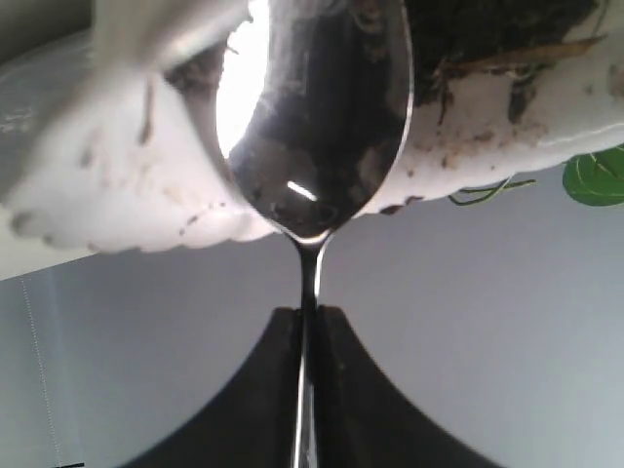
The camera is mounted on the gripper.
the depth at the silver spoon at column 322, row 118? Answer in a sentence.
It's about 4.0 inches away.
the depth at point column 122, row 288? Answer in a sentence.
It's about 38.6 inches away.
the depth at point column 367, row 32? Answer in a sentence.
It's about 3.8 inches away.
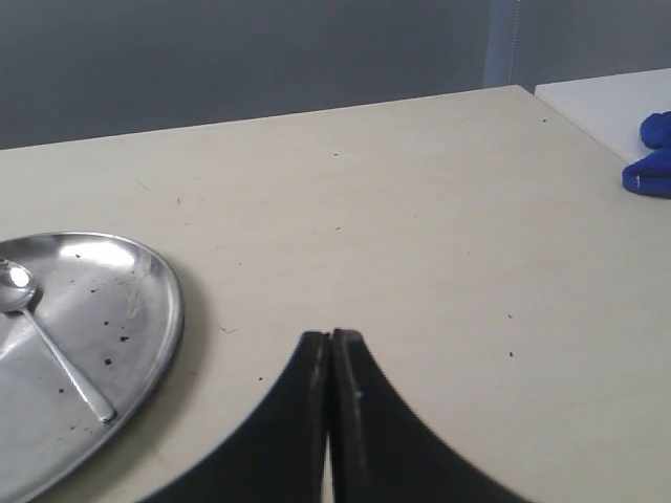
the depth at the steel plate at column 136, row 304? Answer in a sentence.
It's about 15.3 inches away.
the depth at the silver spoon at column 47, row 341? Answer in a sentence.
It's about 14.3 inches away.
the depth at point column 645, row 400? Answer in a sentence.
It's about 11.8 inches away.
